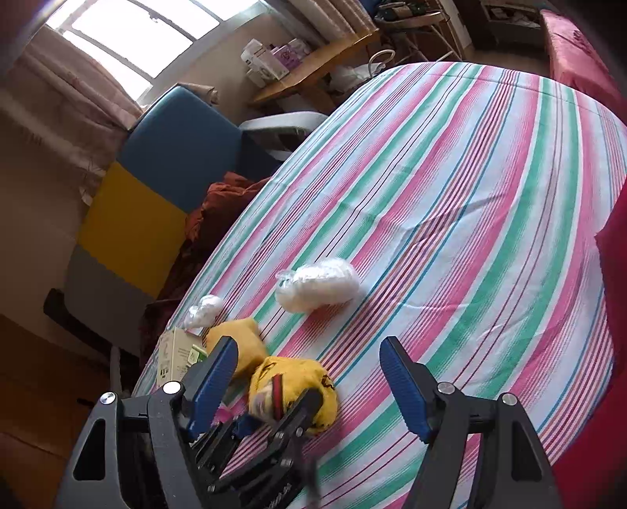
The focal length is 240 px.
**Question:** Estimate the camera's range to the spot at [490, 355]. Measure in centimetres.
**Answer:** 12.0

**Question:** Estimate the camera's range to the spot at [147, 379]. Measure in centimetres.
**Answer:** 40.6

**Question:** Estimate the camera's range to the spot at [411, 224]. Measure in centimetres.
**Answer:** 20.4

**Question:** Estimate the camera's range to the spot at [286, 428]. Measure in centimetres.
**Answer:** 13.0

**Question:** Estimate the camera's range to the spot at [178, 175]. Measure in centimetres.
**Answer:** 73.3

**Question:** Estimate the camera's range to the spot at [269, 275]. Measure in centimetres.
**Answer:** 29.4

